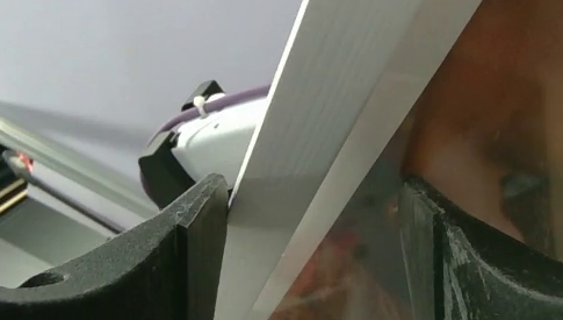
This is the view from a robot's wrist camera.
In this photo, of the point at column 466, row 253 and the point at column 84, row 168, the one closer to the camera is the point at column 466, row 253.
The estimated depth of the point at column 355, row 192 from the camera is 16 centimetres.
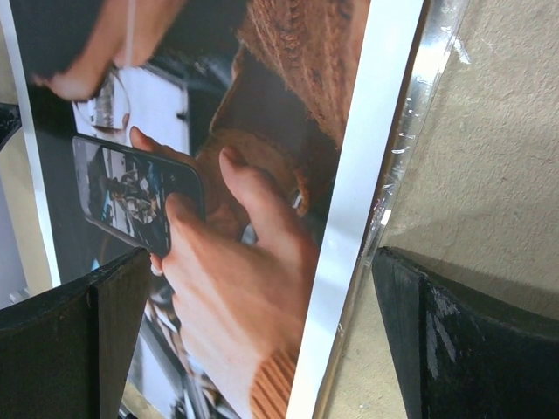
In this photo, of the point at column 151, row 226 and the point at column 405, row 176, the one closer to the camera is the point at column 405, row 176.
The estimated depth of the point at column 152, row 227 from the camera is 24 centimetres.
